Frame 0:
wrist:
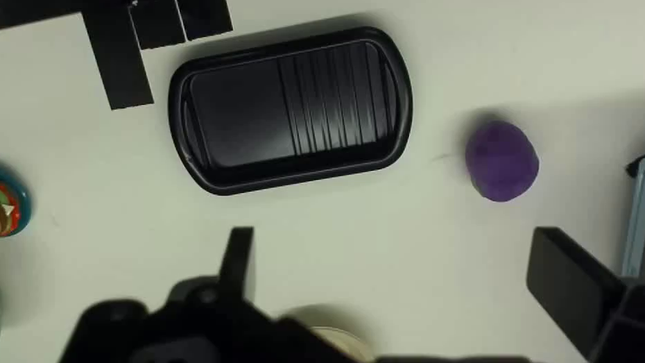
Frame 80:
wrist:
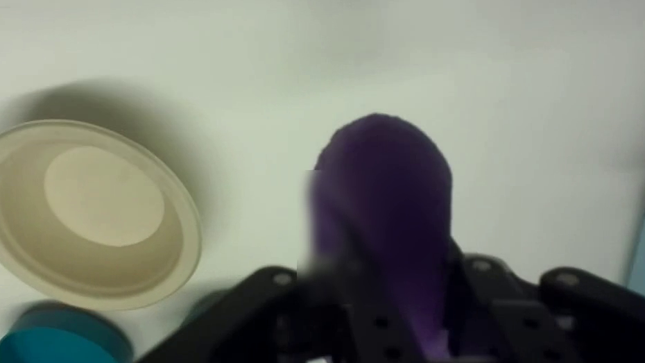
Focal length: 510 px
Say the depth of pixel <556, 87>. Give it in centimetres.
Approximately 32.3 cm
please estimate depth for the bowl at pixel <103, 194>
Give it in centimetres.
Approximately 36.4 cm
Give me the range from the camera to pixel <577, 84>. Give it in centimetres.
Approximately 32.3 cm
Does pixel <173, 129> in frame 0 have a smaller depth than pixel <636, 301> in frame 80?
No
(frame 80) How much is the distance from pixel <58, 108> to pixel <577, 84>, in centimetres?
Approximately 33.2 cm
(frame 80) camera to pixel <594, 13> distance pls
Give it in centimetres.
Approximately 29.9 cm
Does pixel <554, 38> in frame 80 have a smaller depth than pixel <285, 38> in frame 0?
Yes
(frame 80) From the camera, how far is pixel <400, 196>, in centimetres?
Approximately 14.0 cm
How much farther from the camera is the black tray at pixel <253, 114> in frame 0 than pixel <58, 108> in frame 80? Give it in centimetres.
23.8 cm
